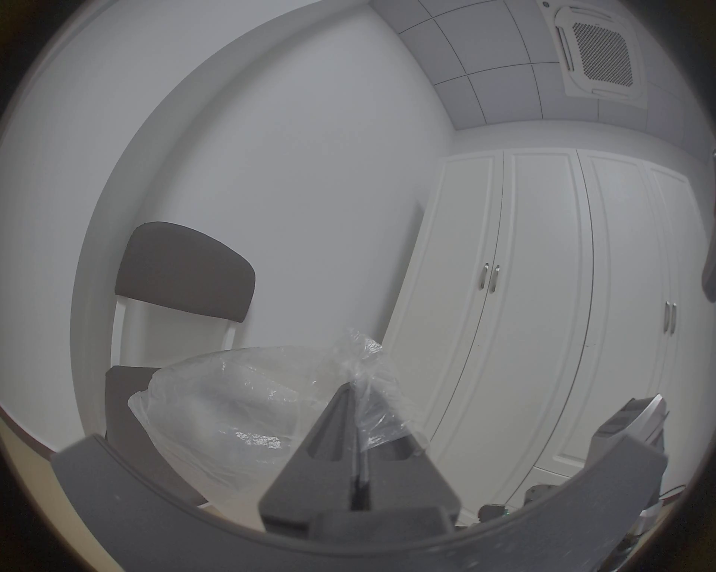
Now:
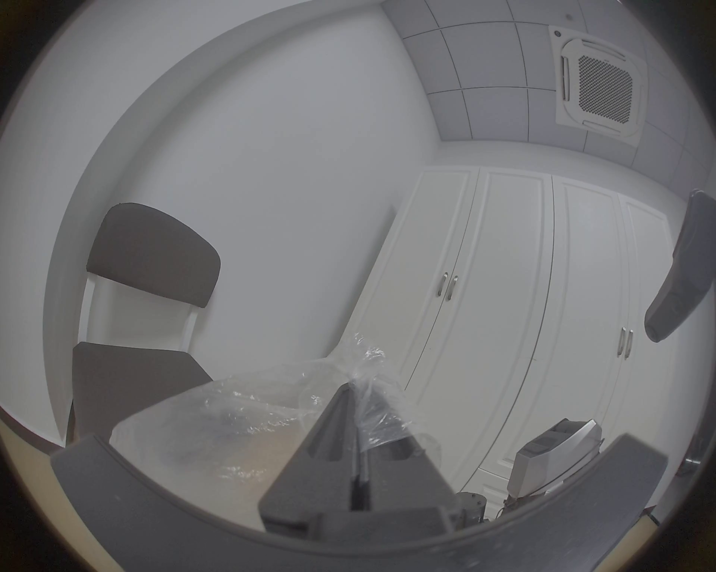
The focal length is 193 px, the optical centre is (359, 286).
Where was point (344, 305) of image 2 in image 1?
[380, 308]
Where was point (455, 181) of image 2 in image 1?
[480, 167]
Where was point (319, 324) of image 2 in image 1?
[358, 329]
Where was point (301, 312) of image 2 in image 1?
[339, 319]
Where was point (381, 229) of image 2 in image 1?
[410, 227]
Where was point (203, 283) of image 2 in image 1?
[239, 297]
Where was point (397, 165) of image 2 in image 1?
[417, 160]
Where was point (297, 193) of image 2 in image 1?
[323, 199]
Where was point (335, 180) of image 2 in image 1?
[359, 181]
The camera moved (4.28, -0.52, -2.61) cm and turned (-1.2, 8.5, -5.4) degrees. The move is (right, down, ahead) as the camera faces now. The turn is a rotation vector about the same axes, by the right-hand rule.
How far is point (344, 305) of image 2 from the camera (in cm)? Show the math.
Match in image 1: (380, 308)
Lens distortion: small
Corrected for the turn = (380, 308) rotated by (1.2, -8.5, 5.4) degrees = (349, 304)
Shift in x = 349 − 344 = 5 px, too small to triangulate
Depth by eye ≈ 124.3 cm
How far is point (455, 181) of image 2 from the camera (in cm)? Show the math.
Match in image 1: (480, 167)
Lens distortion: too large to triangulate
Depth by eye ≈ 90.9 cm
